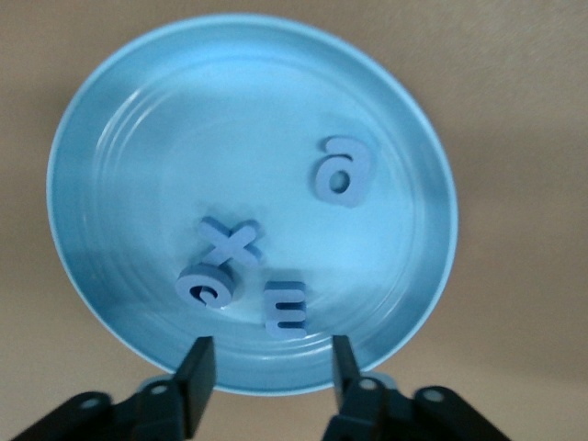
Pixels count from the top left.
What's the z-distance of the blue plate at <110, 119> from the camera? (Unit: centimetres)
The blue plate at <110, 119> sits about 16.7 cm away.
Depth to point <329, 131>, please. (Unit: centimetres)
Estimated at 16.8 cm.
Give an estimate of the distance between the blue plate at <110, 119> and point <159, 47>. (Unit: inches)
Estimated: 1.8 in.
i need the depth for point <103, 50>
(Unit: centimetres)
Roughly 16.7 cm from the viewpoint.
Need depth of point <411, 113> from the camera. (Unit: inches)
Its depth is about 5.7 in.
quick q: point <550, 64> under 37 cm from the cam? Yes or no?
Yes
